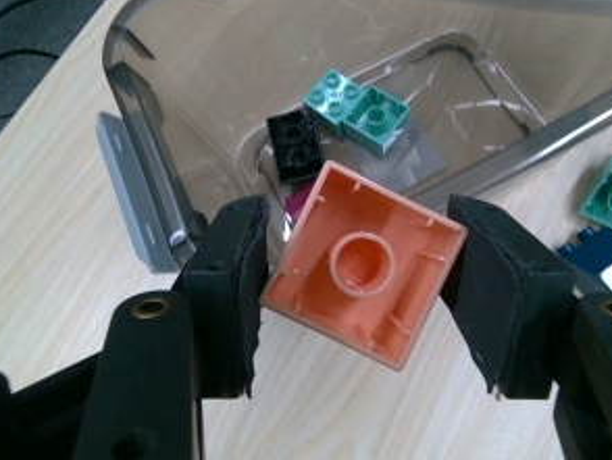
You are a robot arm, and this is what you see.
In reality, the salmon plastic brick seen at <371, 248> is 3.2 centimetres wide.
